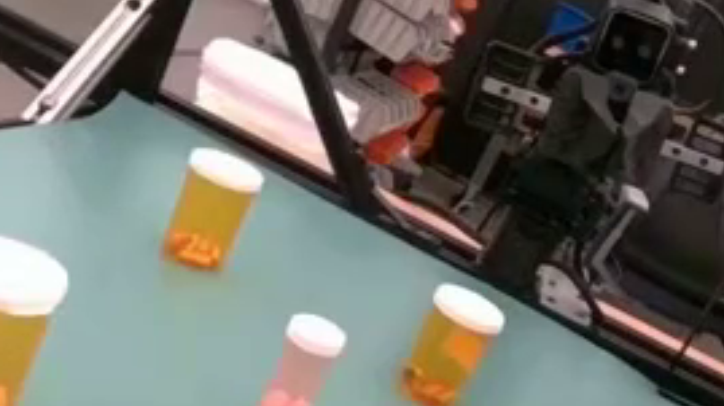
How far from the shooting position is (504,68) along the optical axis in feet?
1.996

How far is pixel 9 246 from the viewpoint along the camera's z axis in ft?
1.158

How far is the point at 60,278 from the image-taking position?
13.64 inches

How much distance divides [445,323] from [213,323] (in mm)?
131

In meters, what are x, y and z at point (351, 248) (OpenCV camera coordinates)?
(-0.006, 0.038, 0.711)

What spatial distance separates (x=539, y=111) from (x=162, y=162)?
0.964 ft

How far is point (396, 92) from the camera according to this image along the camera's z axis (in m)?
3.221

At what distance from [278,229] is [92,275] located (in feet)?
0.659

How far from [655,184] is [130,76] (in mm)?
451

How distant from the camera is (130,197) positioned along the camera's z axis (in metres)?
0.616

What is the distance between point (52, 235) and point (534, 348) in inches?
14.24

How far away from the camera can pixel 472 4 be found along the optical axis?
134.96 inches

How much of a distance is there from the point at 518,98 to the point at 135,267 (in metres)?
0.270

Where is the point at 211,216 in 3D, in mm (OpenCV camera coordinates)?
(-89, 10, 552)

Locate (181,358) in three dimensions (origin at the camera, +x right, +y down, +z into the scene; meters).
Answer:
(-0.090, 0.080, 0.453)

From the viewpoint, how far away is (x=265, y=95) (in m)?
2.470

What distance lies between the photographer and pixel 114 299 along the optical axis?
1.580 ft

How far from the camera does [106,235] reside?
1.800 ft
